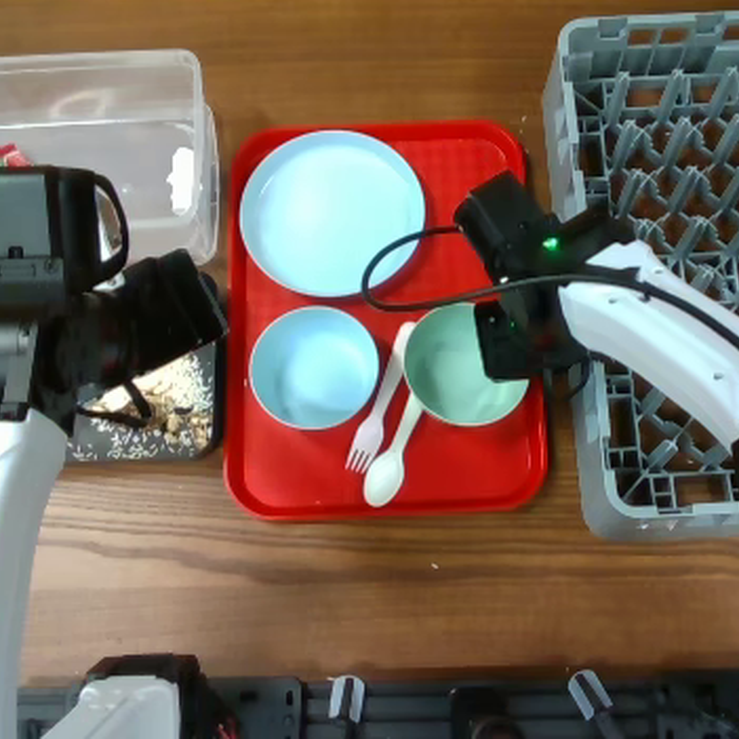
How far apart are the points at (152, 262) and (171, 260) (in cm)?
2.7
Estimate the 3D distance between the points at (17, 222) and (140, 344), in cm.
12.6
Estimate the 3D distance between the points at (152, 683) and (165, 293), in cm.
27.0
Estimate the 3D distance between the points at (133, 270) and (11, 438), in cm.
21.5
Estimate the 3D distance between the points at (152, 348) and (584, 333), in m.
0.284
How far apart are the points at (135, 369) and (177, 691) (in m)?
0.231
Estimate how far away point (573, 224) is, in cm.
64.1
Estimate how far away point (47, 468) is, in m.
0.469
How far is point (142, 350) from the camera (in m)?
0.620
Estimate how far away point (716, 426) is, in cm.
52.1
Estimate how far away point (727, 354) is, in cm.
51.1
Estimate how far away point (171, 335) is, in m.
0.636
